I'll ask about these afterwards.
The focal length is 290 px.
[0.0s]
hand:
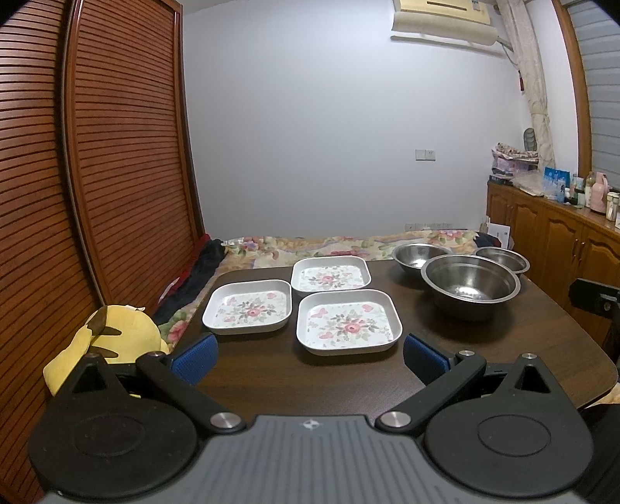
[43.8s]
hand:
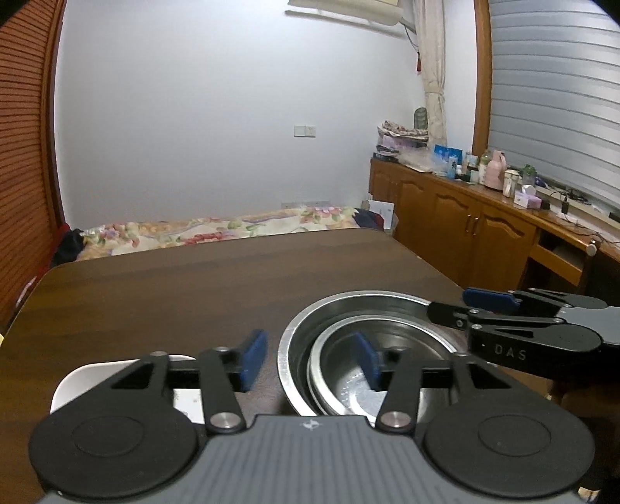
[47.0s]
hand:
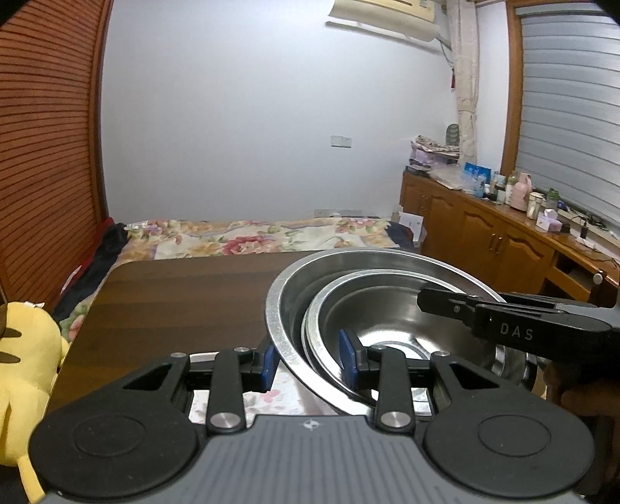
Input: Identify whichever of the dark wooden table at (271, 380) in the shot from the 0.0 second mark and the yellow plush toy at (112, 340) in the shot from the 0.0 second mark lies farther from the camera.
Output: the yellow plush toy
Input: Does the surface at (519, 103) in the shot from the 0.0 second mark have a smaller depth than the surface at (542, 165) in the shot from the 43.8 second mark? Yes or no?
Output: no
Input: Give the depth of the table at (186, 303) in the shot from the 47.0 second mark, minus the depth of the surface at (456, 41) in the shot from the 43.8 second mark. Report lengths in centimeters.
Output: -102.7 centimeters
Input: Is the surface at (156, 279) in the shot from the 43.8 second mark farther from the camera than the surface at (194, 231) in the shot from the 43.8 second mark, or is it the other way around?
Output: the surface at (194, 231) in the shot from the 43.8 second mark
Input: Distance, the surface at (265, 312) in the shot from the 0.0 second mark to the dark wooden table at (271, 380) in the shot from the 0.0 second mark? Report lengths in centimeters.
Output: approx. 15.5 centimeters
